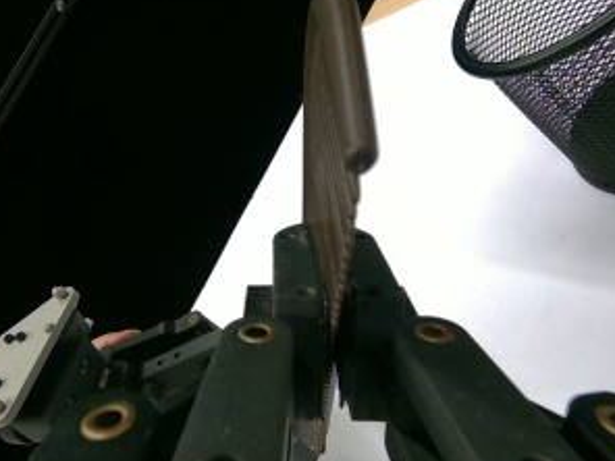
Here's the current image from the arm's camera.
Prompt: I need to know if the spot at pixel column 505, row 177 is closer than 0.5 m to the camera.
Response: yes

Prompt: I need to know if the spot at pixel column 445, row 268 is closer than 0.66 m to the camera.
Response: yes

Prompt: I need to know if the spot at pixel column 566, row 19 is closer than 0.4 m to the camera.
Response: yes

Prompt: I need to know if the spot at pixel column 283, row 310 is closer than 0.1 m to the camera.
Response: yes

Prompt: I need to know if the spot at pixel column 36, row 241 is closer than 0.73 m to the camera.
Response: no

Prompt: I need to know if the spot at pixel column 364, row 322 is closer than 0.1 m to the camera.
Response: yes

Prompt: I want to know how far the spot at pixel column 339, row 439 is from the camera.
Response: 0.273 m

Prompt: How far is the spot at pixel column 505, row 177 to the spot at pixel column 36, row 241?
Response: 1.119 m

